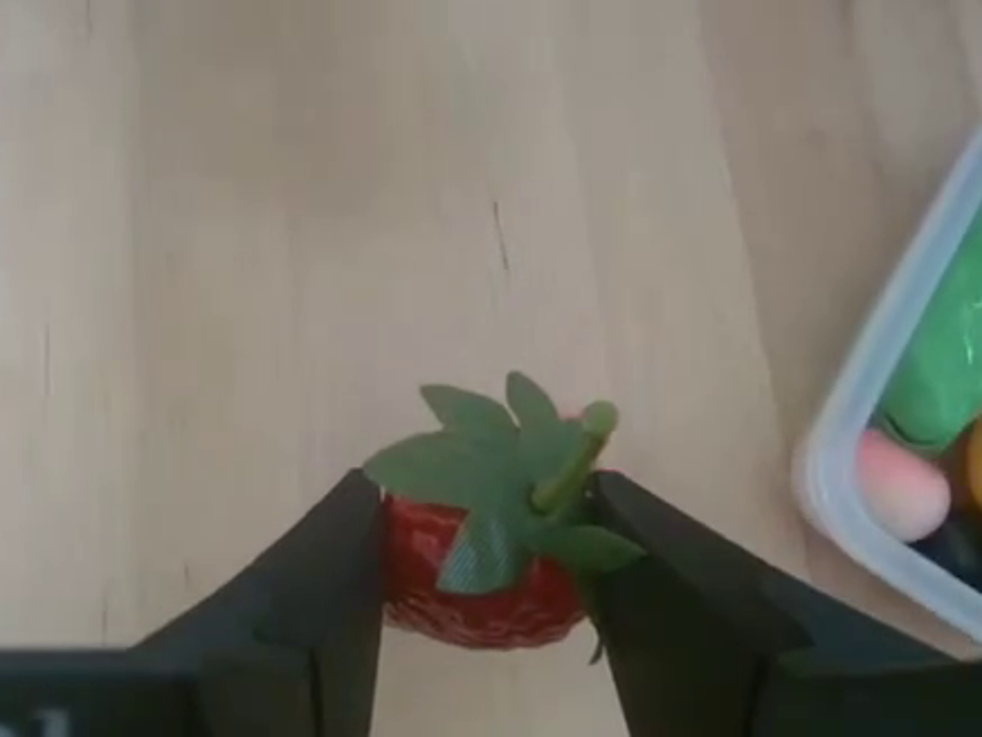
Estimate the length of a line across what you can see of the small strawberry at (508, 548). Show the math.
Actual size ≈ 3.6 cm
Edges: (487, 397), (522, 647)
Size in pixels = sqrt((522 - 487)^2 + (647 - 397)^2) = 252 px
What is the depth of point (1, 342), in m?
0.224
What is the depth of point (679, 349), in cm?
22.2
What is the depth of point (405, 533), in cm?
9.7
